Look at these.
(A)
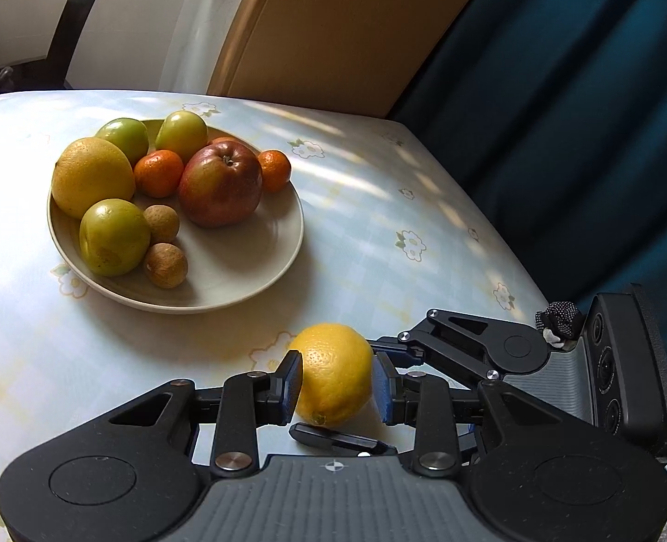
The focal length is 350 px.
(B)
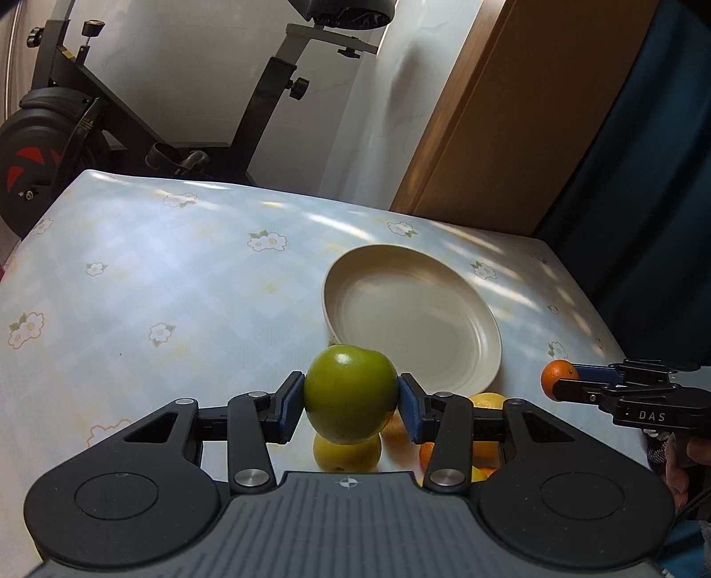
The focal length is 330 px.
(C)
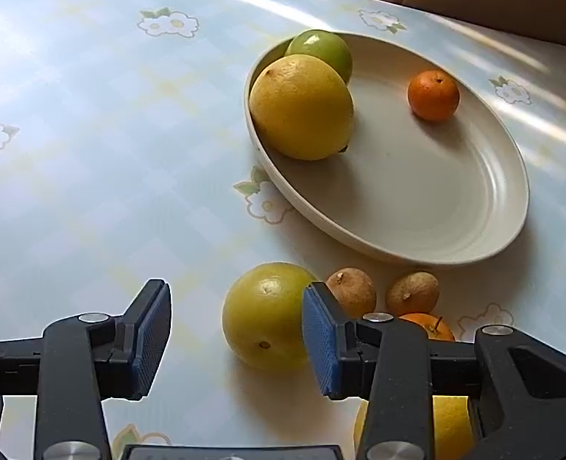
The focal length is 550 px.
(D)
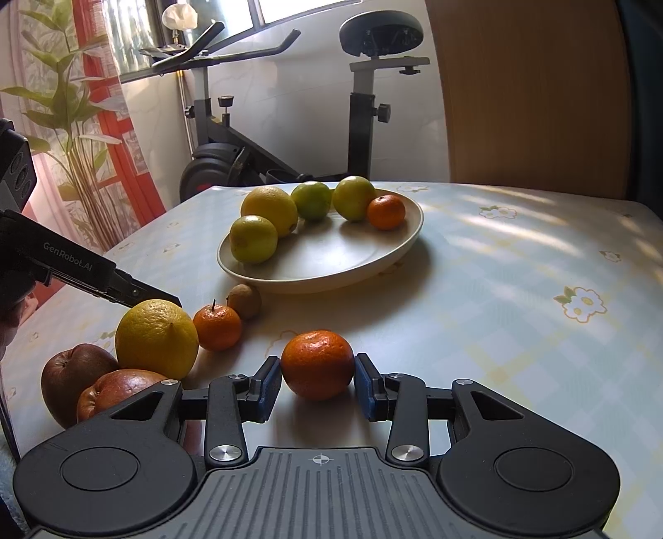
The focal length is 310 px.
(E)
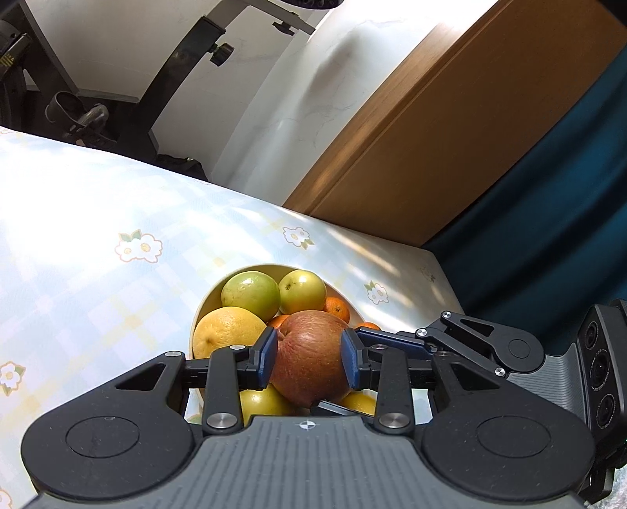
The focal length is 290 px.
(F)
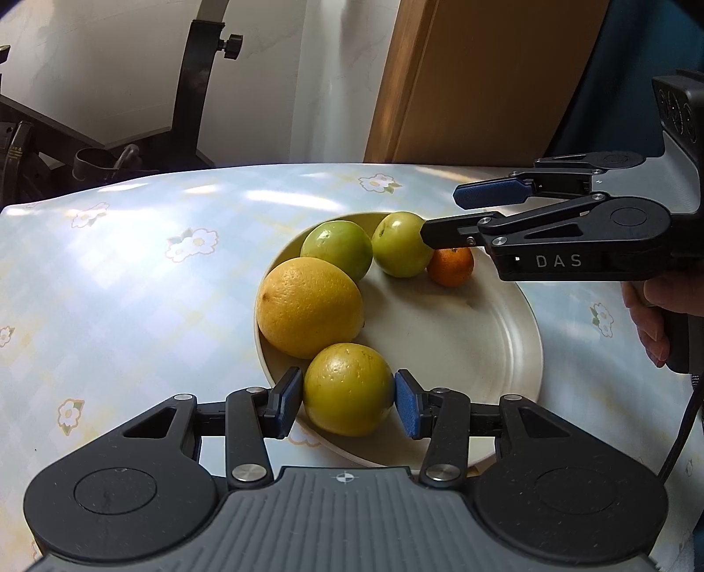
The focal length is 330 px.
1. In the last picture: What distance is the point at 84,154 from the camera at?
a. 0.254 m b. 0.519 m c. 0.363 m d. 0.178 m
c
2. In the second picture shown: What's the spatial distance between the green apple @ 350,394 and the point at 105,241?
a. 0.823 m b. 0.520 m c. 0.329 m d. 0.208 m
c
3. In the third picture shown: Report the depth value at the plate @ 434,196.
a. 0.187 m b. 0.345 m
b
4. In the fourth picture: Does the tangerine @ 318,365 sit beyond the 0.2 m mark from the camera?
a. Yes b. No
b
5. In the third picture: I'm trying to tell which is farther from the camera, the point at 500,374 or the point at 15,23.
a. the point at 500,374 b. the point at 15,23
b
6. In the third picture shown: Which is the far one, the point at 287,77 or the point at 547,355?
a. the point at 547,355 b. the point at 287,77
b
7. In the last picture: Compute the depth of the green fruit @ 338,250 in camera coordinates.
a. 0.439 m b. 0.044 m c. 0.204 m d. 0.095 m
c
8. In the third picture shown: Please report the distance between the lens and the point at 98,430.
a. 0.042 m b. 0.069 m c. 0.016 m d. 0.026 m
b
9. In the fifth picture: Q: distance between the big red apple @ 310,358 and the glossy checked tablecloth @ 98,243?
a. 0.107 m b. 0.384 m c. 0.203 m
c
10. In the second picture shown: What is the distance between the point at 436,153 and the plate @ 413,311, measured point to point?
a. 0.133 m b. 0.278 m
b
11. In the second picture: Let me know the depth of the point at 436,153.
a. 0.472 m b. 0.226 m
a
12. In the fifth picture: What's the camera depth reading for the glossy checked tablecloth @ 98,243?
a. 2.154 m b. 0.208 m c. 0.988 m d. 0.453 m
b
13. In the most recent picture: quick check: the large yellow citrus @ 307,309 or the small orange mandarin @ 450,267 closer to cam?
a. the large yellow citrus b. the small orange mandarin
a
